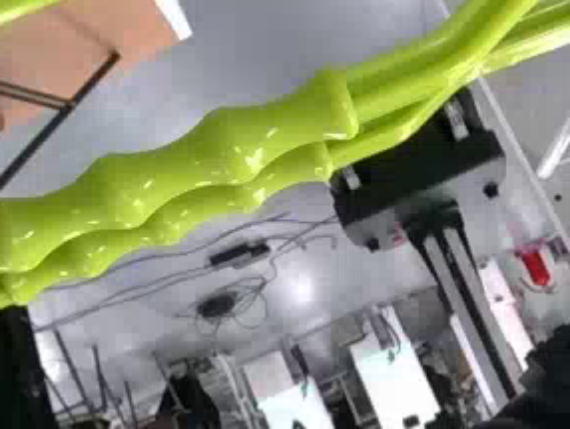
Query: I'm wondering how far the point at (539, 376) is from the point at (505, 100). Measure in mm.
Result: Around 240 mm.
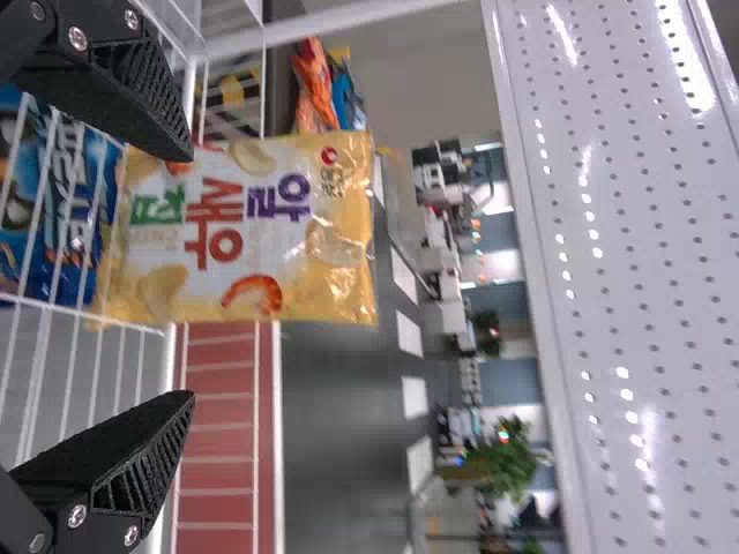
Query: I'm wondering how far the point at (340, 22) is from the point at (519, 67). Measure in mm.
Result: Around 210 mm.
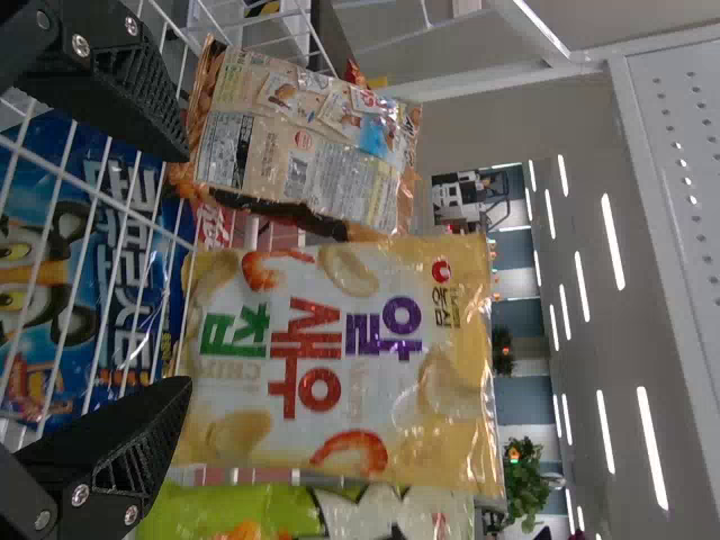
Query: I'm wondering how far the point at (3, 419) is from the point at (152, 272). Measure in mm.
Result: Around 149 mm.
